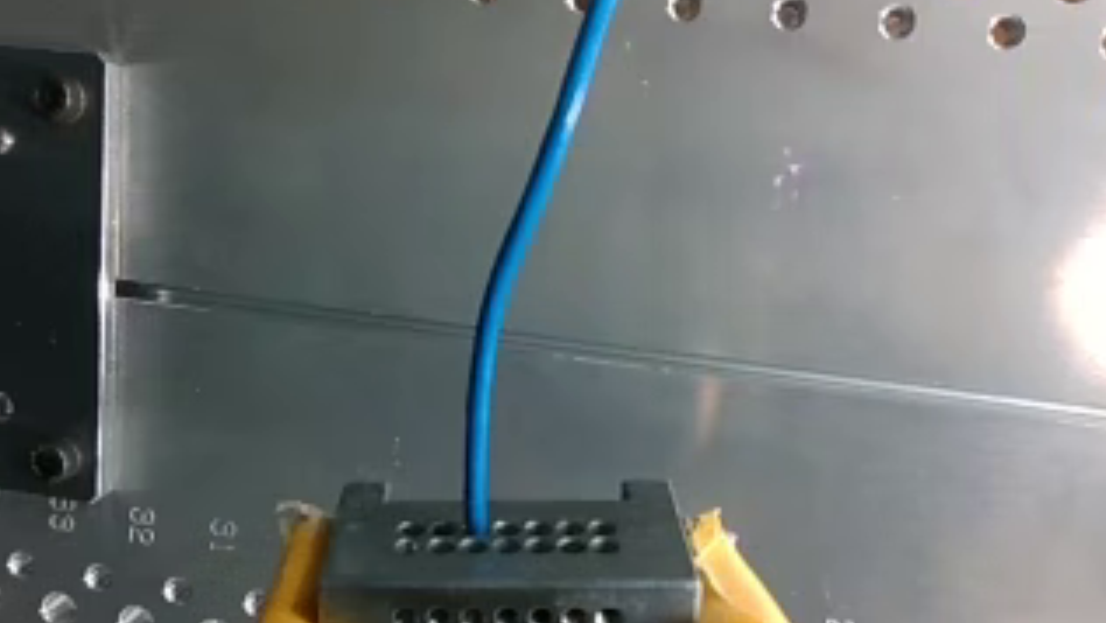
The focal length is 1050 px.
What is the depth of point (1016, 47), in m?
0.199
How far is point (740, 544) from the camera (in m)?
0.227
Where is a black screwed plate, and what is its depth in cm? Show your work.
Location: (5, 253)
Edge pixels: (1, 47), (1, 488)
Size in the image = 488 − 47 = 441 px
True size ≈ 9.9 cm
Distance = focal length × true size / size in the image = 1050 × 9.9 / 441 = 23.6 cm
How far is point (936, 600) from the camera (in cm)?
22.3
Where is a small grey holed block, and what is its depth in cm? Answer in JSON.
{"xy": [512, 572], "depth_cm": 12.0}
